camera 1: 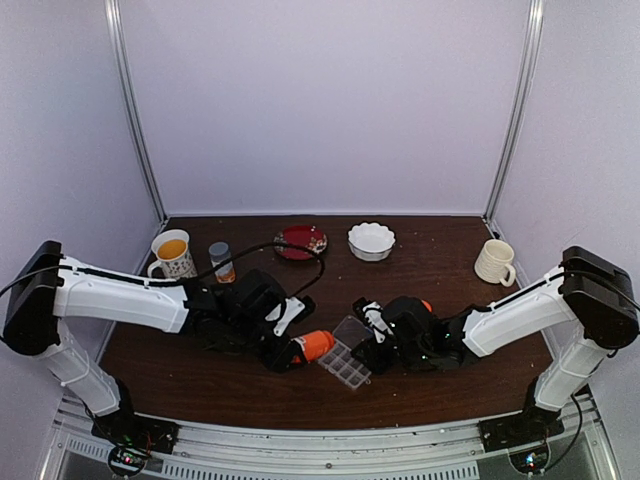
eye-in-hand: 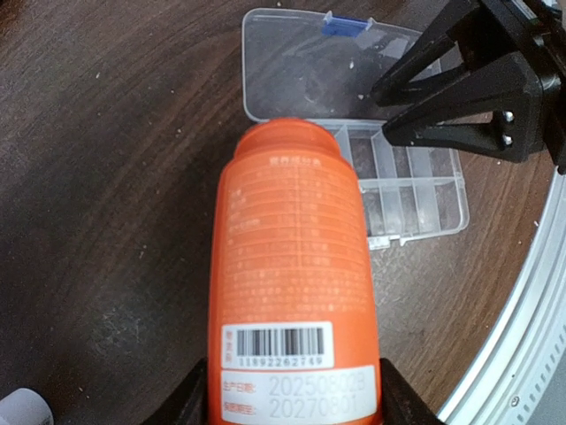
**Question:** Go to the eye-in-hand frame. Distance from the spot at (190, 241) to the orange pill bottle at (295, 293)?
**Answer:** 3.7 in

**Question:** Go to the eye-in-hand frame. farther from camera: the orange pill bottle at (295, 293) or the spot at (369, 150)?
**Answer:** the spot at (369, 150)

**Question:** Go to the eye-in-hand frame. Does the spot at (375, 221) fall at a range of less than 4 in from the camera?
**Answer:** nope

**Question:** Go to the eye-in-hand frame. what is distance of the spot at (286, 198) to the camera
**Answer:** 3.1 in

